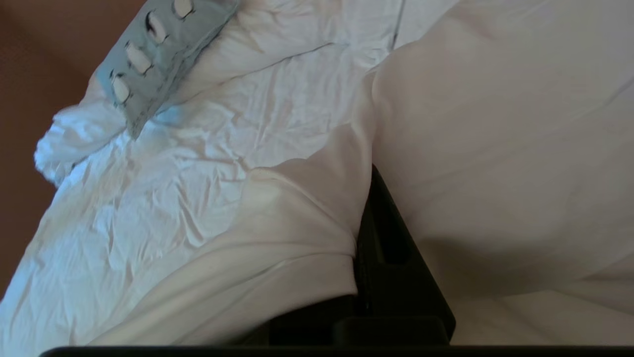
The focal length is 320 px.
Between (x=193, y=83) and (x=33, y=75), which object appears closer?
(x=193, y=83)

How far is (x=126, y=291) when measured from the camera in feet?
2.626

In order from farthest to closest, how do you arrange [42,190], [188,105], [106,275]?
[42,190] → [188,105] → [106,275]

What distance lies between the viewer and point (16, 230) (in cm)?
183.5

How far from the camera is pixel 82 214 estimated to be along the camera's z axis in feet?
3.655

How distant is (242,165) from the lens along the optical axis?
32.96 inches

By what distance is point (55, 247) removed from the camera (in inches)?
42.41

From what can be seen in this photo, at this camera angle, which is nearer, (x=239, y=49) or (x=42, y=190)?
(x=239, y=49)

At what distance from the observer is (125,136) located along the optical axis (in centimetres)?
129.2

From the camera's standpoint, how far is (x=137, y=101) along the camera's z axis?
3.460 feet

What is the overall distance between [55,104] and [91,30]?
1.952 feet

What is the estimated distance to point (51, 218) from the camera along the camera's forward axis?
3.959 feet

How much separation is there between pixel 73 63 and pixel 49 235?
1.946 meters

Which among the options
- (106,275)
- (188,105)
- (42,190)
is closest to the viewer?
(106,275)

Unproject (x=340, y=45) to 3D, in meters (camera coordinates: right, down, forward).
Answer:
(0.065, -0.390, 0.921)

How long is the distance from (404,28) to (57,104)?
262.5cm

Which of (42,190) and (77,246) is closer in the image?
(77,246)

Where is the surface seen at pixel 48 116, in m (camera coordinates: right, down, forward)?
(-1.880, -0.436, 2.179)

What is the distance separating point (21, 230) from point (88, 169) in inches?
41.51

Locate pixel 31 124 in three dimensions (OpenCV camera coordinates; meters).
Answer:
(-1.909, -0.367, 2.083)

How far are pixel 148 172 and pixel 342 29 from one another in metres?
0.772

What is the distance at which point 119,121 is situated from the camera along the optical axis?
125.7 centimetres

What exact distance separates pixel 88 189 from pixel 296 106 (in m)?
0.903
